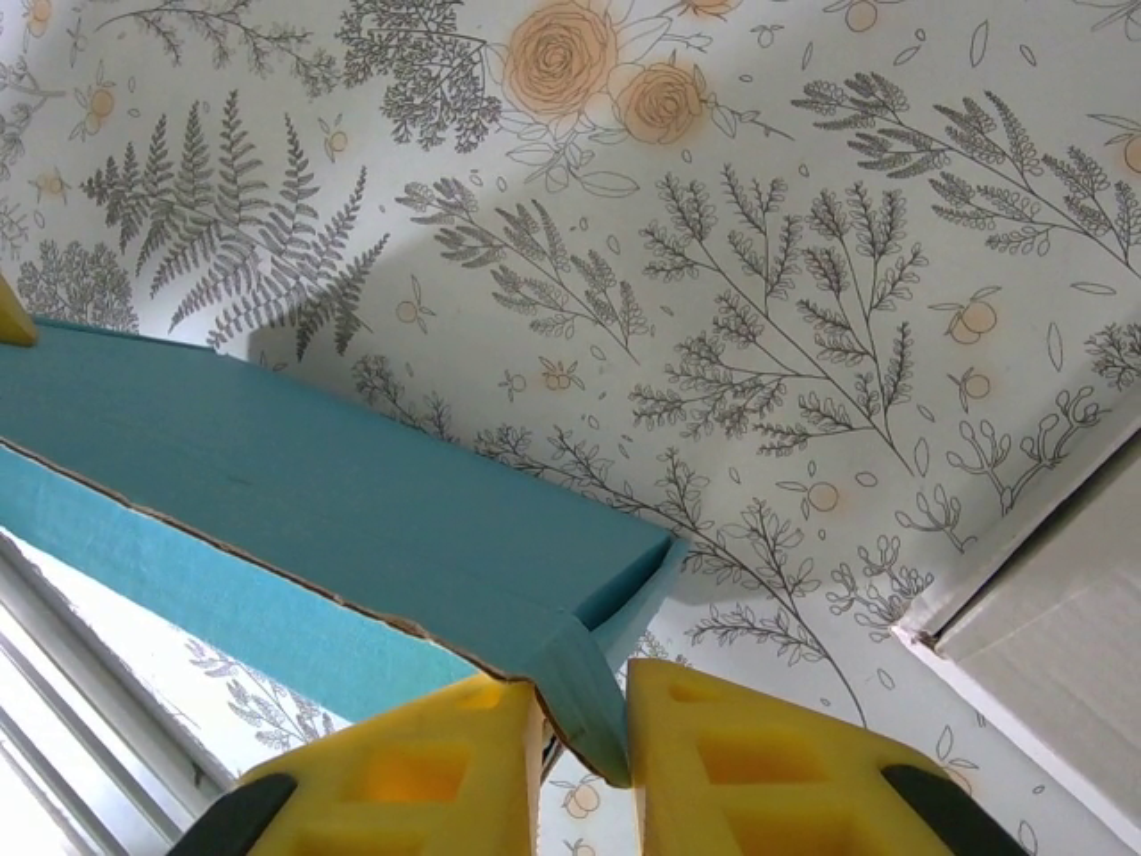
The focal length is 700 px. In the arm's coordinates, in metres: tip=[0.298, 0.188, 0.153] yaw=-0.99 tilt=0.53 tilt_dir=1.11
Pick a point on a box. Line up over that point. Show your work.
Box: pixel (366, 560)
Spot straight below the gripper: (592, 682)
Error right in the image ≈ -0.041 m
Error up in the image ≈ 0.015 m
Image right, in the arm's axes = (cos(yaw), sin(yaw)) = (cos(-0.99), sin(-0.99)) = (0.549, -0.836)
Image up, in the arm's axes = (-sin(yaw), cos(yaw)) = (0.836, 0.549)
Move = error right × image right + error up × image up = -0.041 × (0.549, -0.836) + 0.015 × (0.836, 0.549) = (-0.010, 0.043) m
New position = tip + move = (0.298, 0.188) + (-0.010, 0.043) = (0.288, 0.231) m
Length of the move = √((-0.010)² + 0.043²) = 0.044 m
Lined up before moving (within 0.02 m)? 0.044 ≥ 0.02, so no
